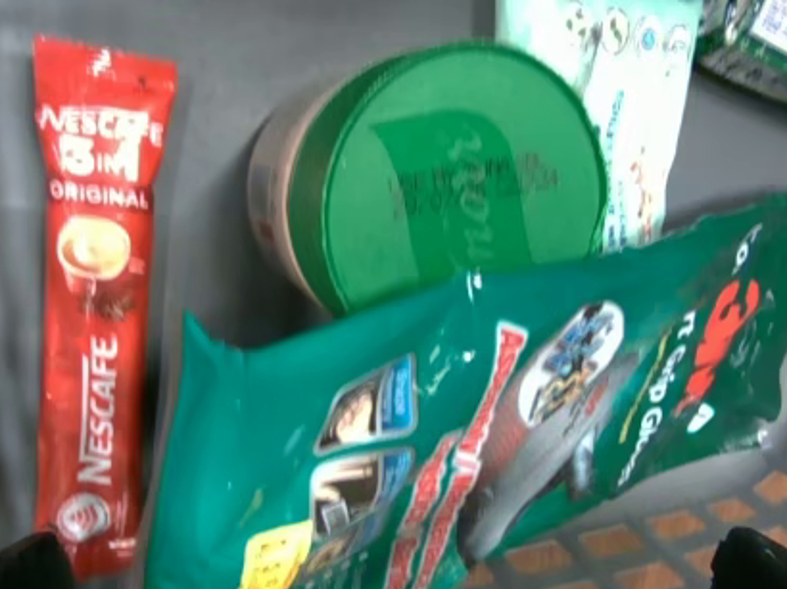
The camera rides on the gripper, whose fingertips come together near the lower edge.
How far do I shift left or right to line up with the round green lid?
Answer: Right by 1.2 cm
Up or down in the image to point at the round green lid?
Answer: Up
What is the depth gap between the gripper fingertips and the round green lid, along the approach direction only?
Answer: 5.6 cm
